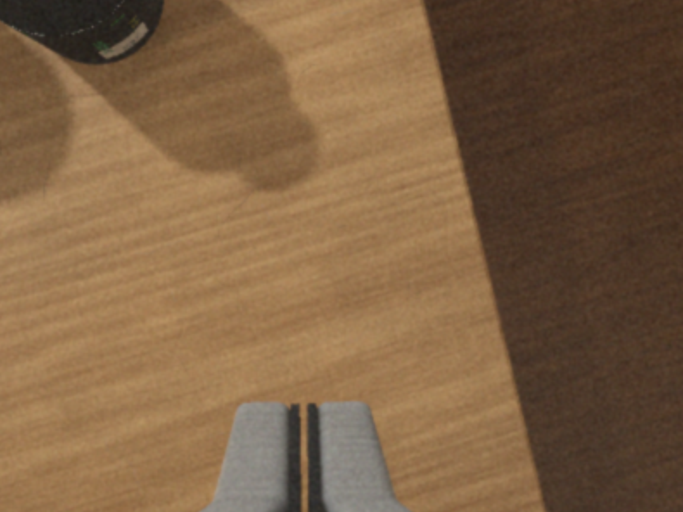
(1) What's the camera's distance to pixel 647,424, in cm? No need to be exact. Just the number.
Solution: 124
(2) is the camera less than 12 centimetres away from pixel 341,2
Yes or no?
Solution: no
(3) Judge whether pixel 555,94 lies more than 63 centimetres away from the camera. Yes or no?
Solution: yes
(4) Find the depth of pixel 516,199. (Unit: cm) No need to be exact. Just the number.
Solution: 115
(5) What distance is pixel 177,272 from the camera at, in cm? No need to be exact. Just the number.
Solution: 29
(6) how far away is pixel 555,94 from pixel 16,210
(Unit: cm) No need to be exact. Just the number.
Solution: 99
